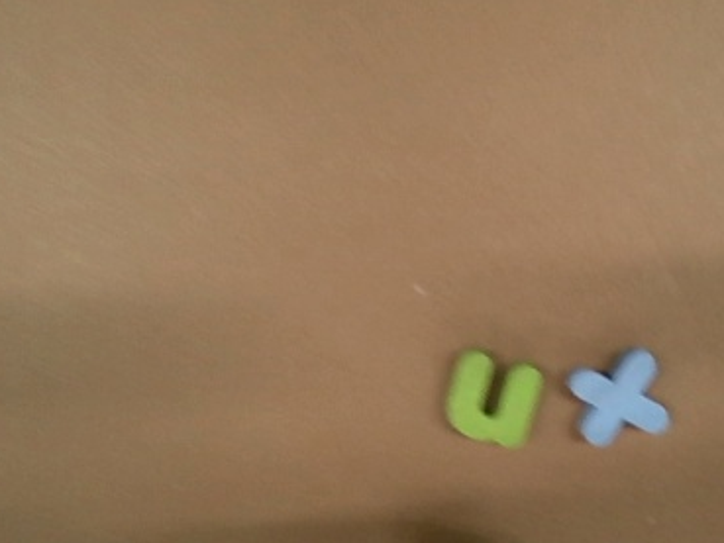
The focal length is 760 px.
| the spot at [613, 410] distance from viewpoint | 20.4 cm |
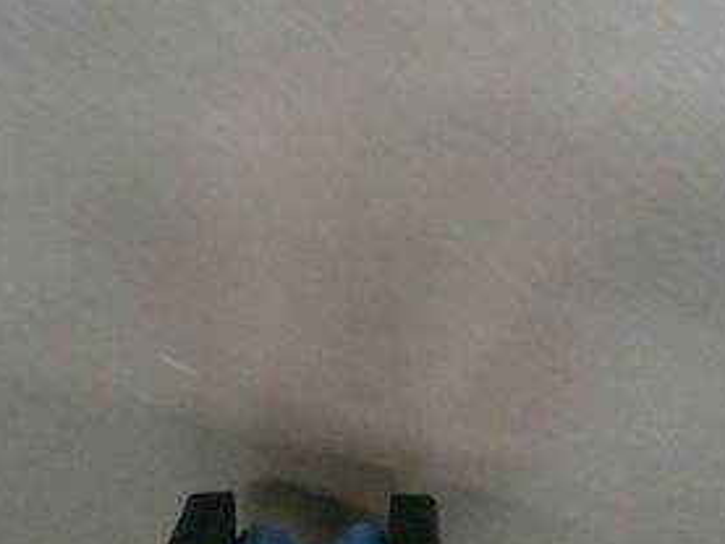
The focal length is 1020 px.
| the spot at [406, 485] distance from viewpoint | 16.9 cm |
